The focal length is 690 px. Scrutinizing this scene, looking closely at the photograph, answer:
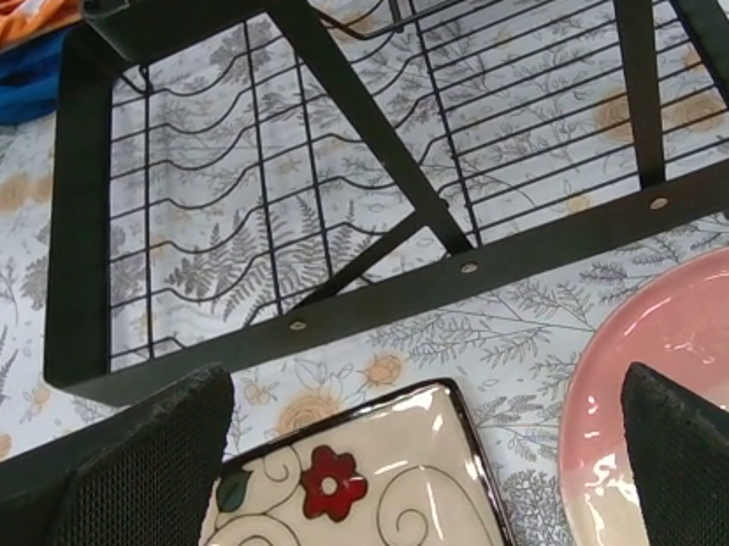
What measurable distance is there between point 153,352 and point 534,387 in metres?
0.255

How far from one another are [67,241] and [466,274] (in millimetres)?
266

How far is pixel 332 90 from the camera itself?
228 mm

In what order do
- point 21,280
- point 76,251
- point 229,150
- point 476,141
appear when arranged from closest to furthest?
point 476,141
point 76,251
point 229,150
point 21,280

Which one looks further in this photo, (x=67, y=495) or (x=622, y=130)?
(x=622, y=130)

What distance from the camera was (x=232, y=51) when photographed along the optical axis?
0.546 metres

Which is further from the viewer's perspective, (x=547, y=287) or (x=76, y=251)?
(x=76, y=251)

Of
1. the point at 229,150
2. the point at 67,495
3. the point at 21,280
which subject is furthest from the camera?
the point at 21,280

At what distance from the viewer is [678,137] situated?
0.375m

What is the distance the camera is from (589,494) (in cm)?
31.4

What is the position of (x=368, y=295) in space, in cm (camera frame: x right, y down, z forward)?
(0.2, 1.2, 34.9)

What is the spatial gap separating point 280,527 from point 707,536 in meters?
0.309

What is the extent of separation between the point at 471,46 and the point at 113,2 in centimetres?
30.9

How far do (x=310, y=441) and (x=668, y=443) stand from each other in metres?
0.286

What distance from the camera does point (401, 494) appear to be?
35.1 centimetres

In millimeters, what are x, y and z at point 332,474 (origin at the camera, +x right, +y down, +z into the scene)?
(-16, 108, 370)

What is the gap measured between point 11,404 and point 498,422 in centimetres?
35.0

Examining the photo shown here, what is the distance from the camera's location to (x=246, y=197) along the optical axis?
49.3cm

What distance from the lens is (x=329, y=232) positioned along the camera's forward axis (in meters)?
0.451

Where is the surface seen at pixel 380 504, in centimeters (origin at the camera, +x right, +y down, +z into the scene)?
(0.9, 12.0, 35.4)

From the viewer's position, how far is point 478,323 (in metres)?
0.384

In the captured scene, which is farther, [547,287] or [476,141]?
[476,141]

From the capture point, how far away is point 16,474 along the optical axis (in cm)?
9.0
